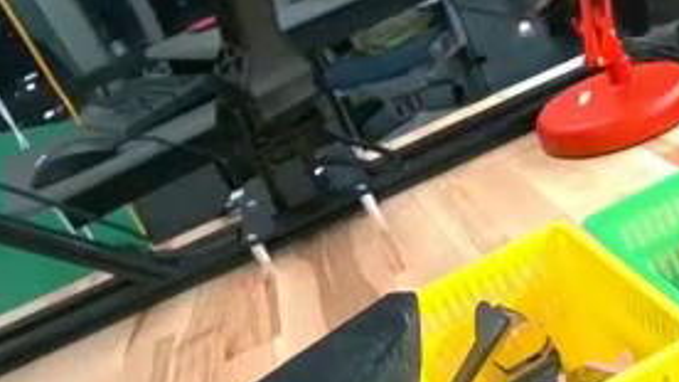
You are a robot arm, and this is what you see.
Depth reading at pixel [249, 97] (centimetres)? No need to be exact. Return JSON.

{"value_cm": 71}

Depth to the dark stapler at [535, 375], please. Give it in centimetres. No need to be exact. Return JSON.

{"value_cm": 39}

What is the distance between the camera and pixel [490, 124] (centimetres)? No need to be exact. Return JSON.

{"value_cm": 79}

